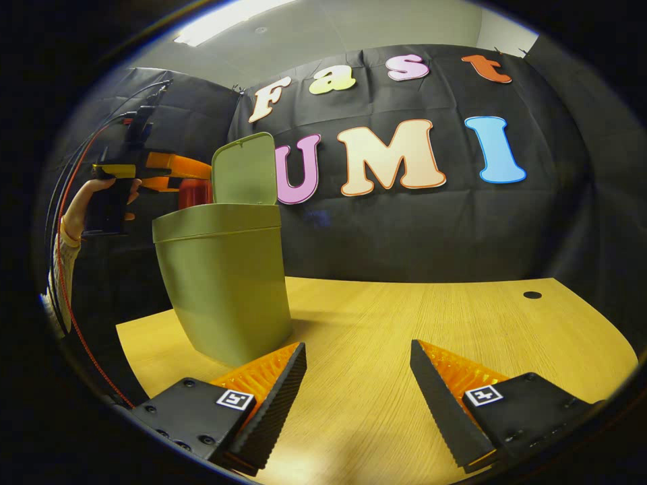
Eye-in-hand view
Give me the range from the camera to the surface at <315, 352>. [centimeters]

32.2

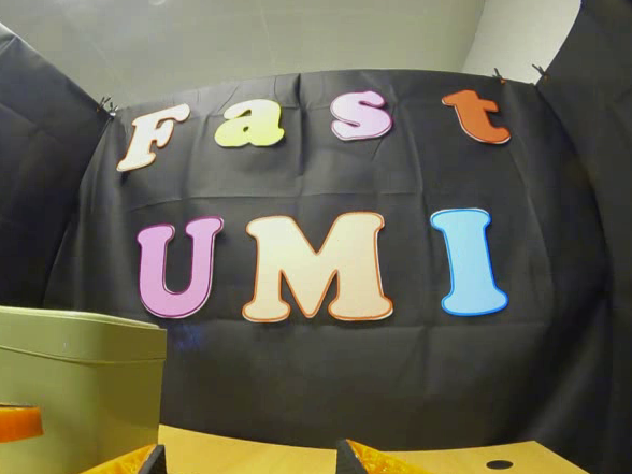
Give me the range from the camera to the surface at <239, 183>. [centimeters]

101.7

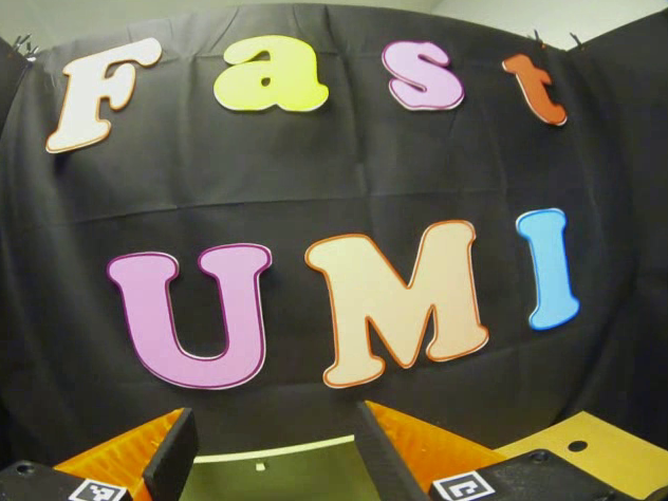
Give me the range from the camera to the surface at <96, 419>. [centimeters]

46.3

